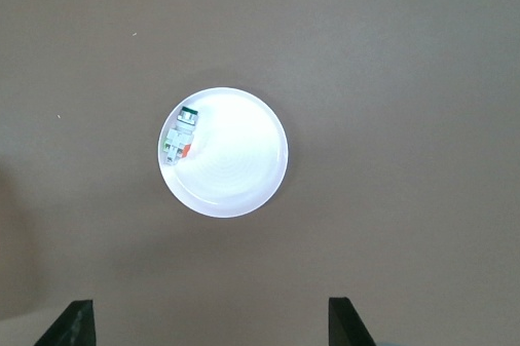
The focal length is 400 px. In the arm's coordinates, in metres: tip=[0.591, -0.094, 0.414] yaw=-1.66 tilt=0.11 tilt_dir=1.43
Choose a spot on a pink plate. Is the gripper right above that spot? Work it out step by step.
Pink plate: at (251, 170)
Spot straight below the gripper: (257, 171)
Gap right in the image ≈ -0.009 m
Gap up in the image ≈ 0.001 m
Image right, in the arm's axes = (cos(yaw), sin(yaw)) = (cos(-1.66), sin(-1.66)) = (-0.089, -0.996)
Image up, in the arm's axes = (-sin(yaw), cos(yaw)) = (0.996, -0.089)
Move = gap right × image right + gap up × image up = -0.009 × (-0.089, -0.996) + 0.001 × (0.996, -0.089) = (0.002, 0.009) m
Target = tip + move = (0.591, -0.094) + (0.002, 0.009) = (0.593, -0.085) m
Length of the move = √(0.002² + 0.009²) = 0.009 m
Lined up (within 0.02 m)? 0.009 < 0.02, so yes
